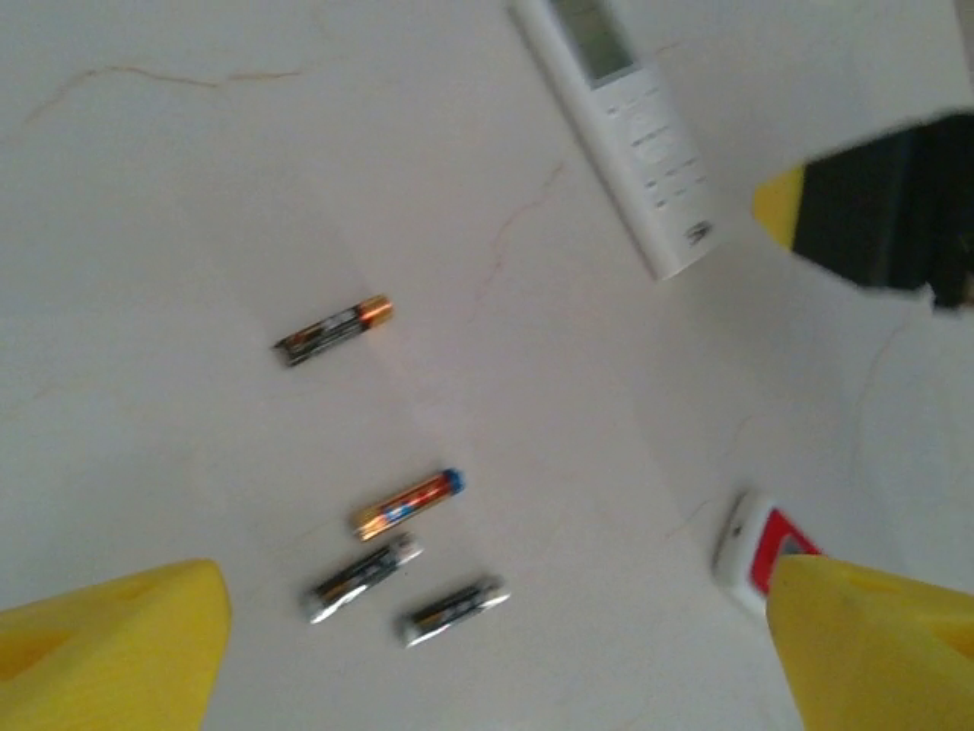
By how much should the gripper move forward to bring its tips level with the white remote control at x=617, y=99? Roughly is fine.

around 11 inches

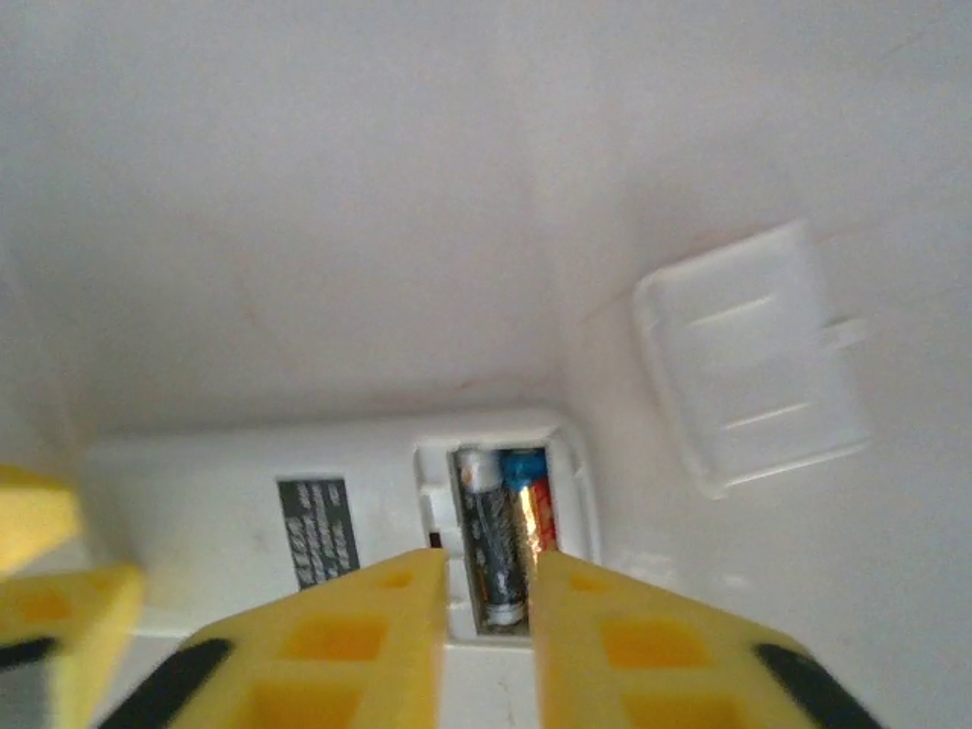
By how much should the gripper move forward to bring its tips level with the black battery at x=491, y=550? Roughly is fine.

around 1 inch

